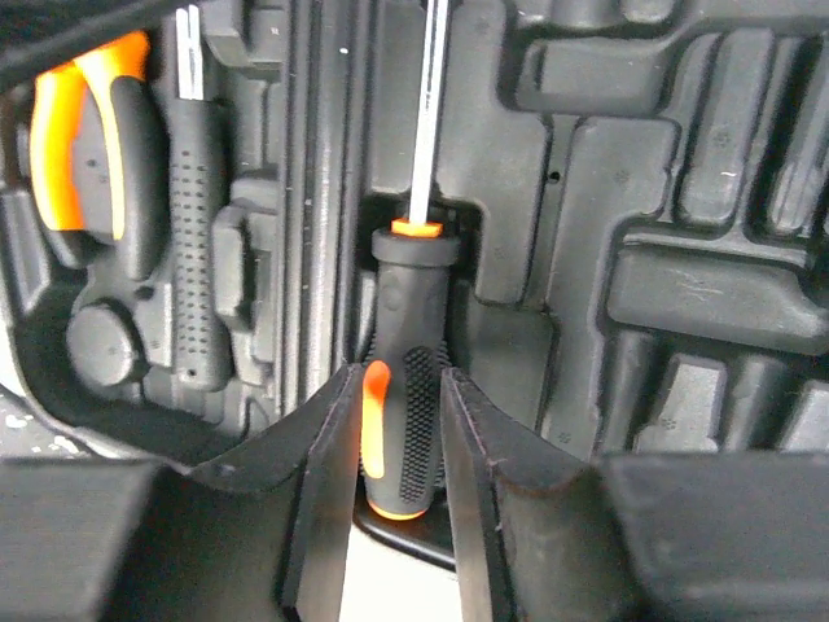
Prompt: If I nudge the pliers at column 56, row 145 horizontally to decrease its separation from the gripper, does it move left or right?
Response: right

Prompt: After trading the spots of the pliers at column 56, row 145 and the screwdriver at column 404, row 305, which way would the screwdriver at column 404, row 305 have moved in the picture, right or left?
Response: left

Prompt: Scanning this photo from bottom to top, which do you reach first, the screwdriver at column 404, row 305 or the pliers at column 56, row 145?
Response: the screwdriver

